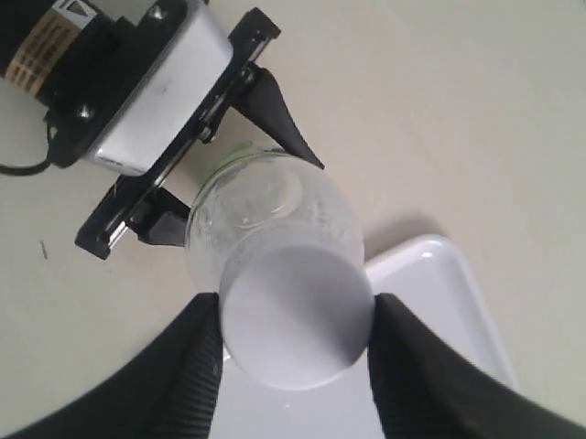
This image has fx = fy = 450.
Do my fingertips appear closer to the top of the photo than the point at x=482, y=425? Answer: Yes.
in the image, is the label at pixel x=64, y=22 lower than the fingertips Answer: No.
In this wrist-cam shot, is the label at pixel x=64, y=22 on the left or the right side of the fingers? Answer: Left, no doubt.
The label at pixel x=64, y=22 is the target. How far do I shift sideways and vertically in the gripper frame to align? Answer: Move the gripper 10.6 cm to the left and 7.8 cm up.
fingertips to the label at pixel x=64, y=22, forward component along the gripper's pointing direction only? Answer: About 12.9 cm, forward only.
